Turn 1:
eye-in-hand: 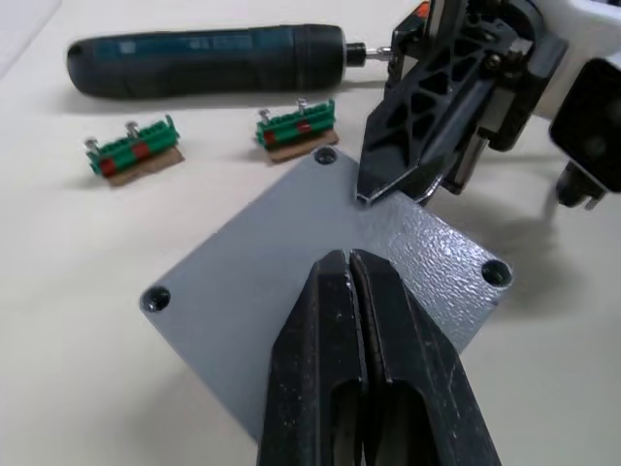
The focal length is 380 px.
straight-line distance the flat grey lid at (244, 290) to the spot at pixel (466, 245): 6.1 centimetres
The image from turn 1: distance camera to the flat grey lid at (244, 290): 10.0 centimetres
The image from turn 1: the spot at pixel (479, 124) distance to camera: 14.6 centimetres
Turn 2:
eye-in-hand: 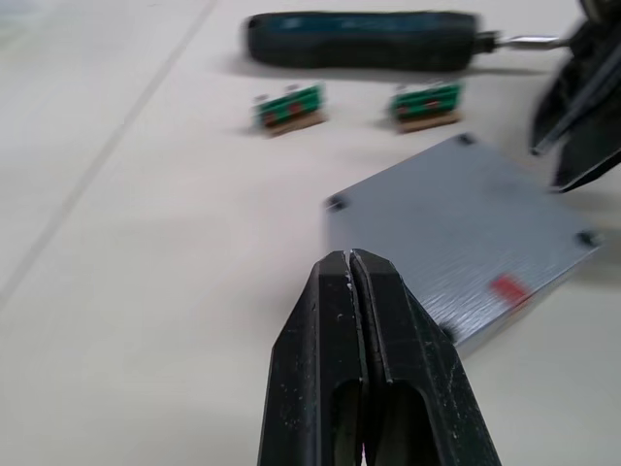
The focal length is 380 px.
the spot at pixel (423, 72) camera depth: 28.5 centimetres
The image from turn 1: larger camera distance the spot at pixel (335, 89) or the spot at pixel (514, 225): the spot at pixel (335, 89)
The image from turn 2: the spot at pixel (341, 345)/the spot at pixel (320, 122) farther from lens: the spot at pixel (320, 122)
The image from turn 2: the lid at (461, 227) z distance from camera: 14.5 centimetres
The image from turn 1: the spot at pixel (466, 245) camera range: 10.3 centimetres
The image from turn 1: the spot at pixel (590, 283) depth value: 17.1 centimetres
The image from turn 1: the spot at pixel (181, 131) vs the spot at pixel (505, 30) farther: the spot at pixel (181, 131)
